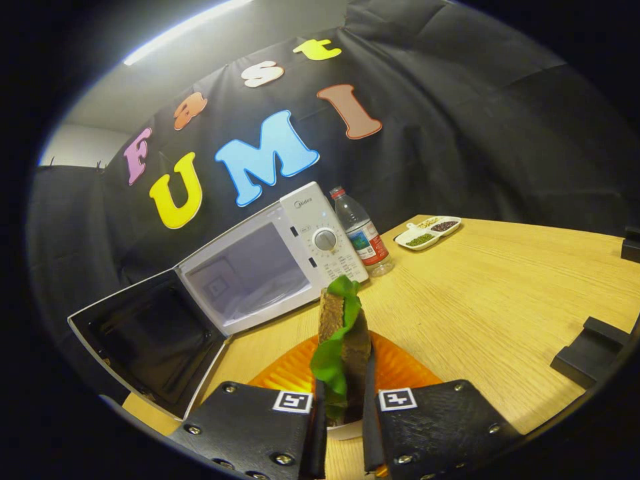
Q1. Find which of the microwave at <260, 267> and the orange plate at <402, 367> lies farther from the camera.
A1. the microwave

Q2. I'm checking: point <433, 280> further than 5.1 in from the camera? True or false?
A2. true

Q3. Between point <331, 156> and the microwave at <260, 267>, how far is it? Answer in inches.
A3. 19.6 in

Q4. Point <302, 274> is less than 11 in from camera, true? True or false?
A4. false

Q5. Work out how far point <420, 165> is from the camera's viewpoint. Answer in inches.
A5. 27.5 in

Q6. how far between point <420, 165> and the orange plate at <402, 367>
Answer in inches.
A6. 31.4 in

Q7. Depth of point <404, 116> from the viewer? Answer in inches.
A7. 25.9 in

